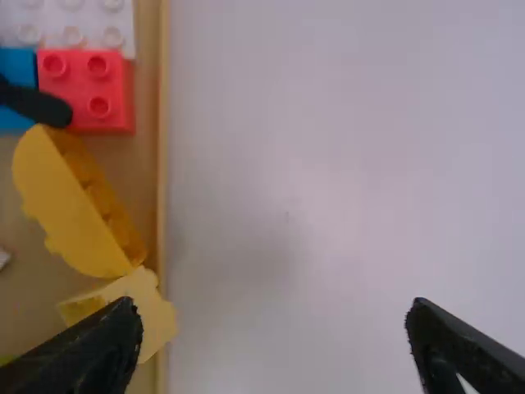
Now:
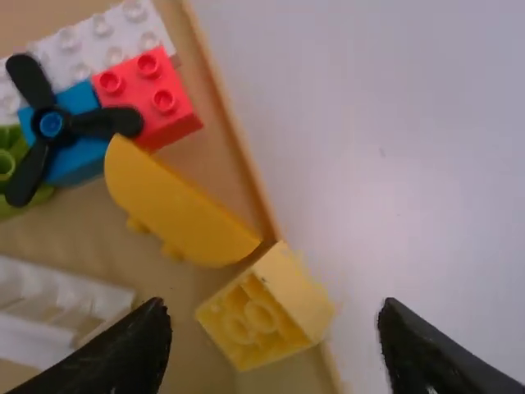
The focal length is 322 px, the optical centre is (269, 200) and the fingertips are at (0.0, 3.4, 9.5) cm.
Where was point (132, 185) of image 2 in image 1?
[36, 178]
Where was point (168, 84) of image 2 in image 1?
[109, 94]
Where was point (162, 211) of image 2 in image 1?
[55, 212]
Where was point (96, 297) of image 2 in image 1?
out of view
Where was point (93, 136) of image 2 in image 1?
[21, 111]
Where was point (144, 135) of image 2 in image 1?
[71, 128]
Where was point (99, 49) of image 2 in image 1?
[59, 20]
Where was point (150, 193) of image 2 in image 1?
[50, 192]
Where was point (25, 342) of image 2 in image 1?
out of view
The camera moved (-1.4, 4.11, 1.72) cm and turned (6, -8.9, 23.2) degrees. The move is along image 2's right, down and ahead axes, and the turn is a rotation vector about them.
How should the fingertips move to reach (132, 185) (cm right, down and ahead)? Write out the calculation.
Match in image 1: (36, 178)
Lens distortion: small
Corrected for the turn = (36, 178) rotated by (-6, 8.9, -23.2) degrees = (117, 288)
Shift in y = 288 − 185 = 103 px
Pixels from centre = 288 − 200 = 88 px
Depth = (focal length × move down − pixels from centre × move ahead) / shift = (322 × 4.11 − 88 × 1.72) / 103 = (1323.42 − 151.36) / 103 = 1172.06 / 103 = 11.4 cm
Right of the camera = (x − centre x) × depth / focal length = (132 − 269) × 11.4 / 322 = -4.9 cm
Down from the camera = (y − centre y) × depth / focal length = (185 − 200) × 11.4 / 322 = -0.5 cm
From the fingertips = (right, down, depth) − fingertips = (-4.9, -0.5, 11.4) − (0.0, 3.4, 9.5) = (-4.9, -3.9, 1.9) cm
Would closing now pinch that exact spot? no
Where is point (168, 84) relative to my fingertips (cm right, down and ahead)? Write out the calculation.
Match in image 1: (109, 94)
Lens distortion: small
Corrected for the turn = (109, 94) rotated by (-6, 8.9, -23.2) degrees = (149, 191)
Shift in y = 191 − 84 = 107 px
Pixels from centre = 191 − 200 = -9 px
Depth = (focal length × move down − pixels from centre × move ahead) / shift = (322 × 4.11 − (-9) × 1.72) / 107 = (1323.42 − (-15.48)) / 107 = 1338.9 / 107 = 12.5 cm
Right of the camera = (x − centre x) × depth / focal length = (168 − 269) × 12.5 / 322 = -3.9 cm
Down from the camera = (y − centre y) × depth / focal length = (84 − 200) × 12.5 / 322 = -4.5 cm
From the fingertips = (right, down, depth) − fingertips = (-3.9, -4.5, 12.5) − (0.0, 3.4, 9.5) = (-3.9, -7.9, 3.0) cm
Would closing now pinch that exact spot? no
